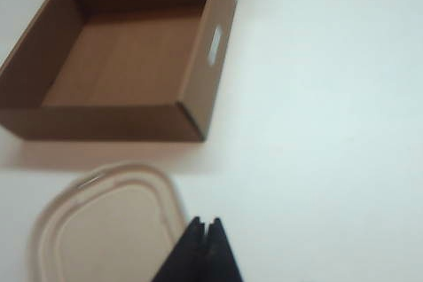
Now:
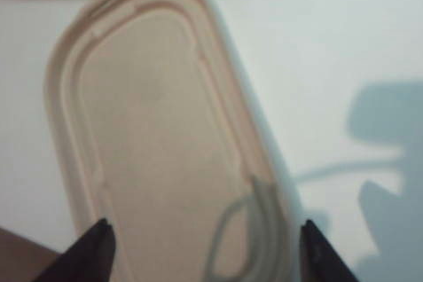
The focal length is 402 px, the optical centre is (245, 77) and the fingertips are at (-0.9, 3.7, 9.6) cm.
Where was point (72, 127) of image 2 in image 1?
[45, 276]
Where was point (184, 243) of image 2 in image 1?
out of view
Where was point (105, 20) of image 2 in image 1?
[88, 191]
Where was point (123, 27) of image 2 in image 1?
[102, 196]
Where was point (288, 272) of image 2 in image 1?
out of view
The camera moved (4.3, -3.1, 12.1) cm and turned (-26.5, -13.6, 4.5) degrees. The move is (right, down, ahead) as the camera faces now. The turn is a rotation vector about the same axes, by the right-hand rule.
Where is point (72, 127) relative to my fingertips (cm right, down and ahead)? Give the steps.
In image 1: (45, 276)
Lens distortion: small
Corrected for the turn = (45, 276) rotated by (26.5, 13.6, -4.5) degrees = (175, 78)
Shift in x = 175 − 72 = 103 px
Pixels from centre = 175 − 245 = -70 px
Depth = (focal length × move right − pixels from centre × move ahead) / shift = (402 × 4.3 − (-70) × 12.1) / 103 = (1728.6 − (-847)) / 103 = 2575.6 / 103 = 25.0 cm
Right of the camera = (x − centre x) × depth / focal length = (72 − 245) × 25.0 / 402 = -10.8 cm
Down from the camera = (y − centre y) × depth / focal length = (127 − 77) × 25.0 / 402 = 3.1 cm
Offset = (right, down, depth) − fingertips = (-10.8, 3.1, 25.0) − (-0.9, 3.7, 9.6) = (-9.9, -0.6, 15.4) cm
Between the fingers? no
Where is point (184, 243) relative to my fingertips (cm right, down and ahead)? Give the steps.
In image 1: out of view, so can't triangulate
Depth by eye ≈ 19.7 cm
Right of the camera = (x − centre x) × depth / focal length = (184 − 245) × 19.7 / 402 = -3.0 cm
Down from the camera = (y − centre y) × depth / focal length = (243 − 77) × 19.7 / 402 = 8.1 cm
Offset = (right, down, depth) − fingertips = (-3.0, 8.1, 19.7) − (-0.9, 3.7, 9.6) = (-2.1, 4.4, 10.1) cm
Between the fingers? no
